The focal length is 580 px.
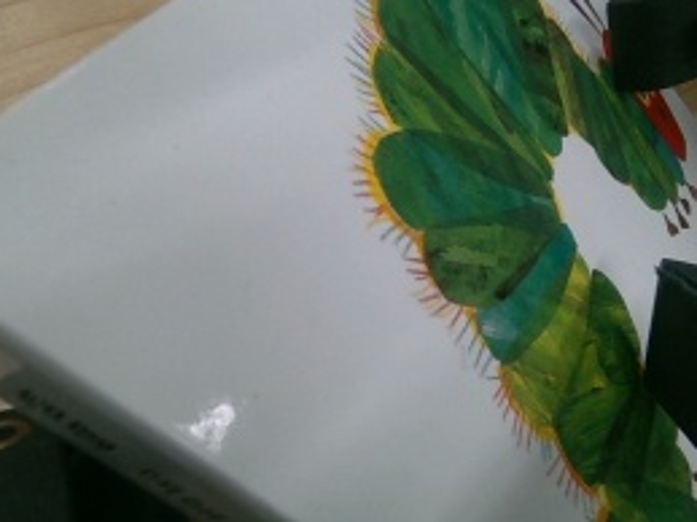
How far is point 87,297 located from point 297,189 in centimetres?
2.4

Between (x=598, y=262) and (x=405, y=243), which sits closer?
(x=405, y=243)

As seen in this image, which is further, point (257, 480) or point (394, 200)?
point (394, 200)

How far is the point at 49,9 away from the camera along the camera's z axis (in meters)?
0.141

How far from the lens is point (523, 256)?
0.082 meters

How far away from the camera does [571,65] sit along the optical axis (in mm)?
125

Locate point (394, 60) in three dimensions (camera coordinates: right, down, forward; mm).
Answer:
(7, -28, 81)

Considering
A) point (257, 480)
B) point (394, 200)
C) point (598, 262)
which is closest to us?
point (257, 480)

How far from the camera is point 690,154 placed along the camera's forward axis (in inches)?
6.51

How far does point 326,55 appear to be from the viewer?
7.4cm

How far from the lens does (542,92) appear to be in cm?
10.7

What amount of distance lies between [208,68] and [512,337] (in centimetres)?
4.8

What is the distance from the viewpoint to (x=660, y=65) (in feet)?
0.439

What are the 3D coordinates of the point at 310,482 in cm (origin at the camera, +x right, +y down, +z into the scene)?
(-0.3, 2.0, 5.2)

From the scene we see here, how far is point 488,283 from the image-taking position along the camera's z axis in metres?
0.075

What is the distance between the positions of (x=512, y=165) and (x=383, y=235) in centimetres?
3.3

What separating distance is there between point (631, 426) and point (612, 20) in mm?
99

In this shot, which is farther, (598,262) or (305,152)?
(598,262)

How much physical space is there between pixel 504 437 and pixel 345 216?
0.103 ft

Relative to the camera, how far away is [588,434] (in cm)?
7.5

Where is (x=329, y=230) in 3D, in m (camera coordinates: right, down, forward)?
(-0.002, -0.003, 0.063)

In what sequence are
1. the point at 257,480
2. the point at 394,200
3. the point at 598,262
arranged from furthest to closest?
1. the point at 598,262
2. the point at 394,200
3. the point at 257,480
